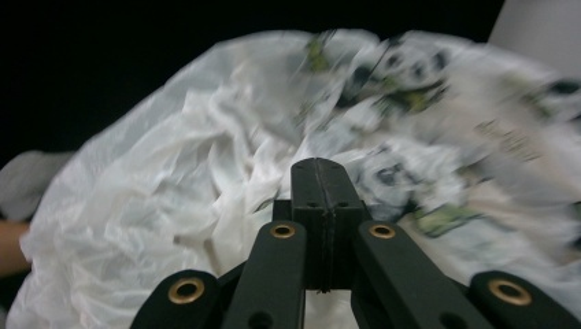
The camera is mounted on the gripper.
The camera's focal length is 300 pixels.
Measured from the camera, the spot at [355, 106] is 187 millimeters away.
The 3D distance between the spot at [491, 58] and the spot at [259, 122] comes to 127 millimeters.
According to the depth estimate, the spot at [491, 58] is 147 millimeters from the camera.
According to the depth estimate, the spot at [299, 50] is 179 millimeters from the camera.
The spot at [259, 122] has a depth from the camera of 183 millimeters.
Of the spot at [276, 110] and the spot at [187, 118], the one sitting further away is the spot at [276, 110].
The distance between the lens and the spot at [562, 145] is 142 millimeters.
